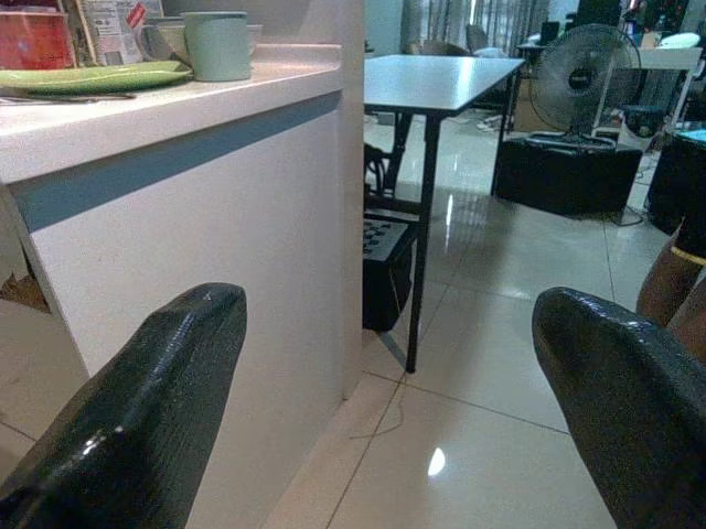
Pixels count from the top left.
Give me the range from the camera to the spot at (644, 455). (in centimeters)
6.7

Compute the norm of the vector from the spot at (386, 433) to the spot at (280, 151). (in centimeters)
67.0

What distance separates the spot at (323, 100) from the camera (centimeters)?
73.7

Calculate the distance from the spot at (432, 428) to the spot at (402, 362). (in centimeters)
22.3

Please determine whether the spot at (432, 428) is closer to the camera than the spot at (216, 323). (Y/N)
N

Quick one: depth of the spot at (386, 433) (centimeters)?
100.8

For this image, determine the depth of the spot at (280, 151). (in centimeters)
65.1

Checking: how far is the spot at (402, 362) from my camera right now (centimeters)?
120.5

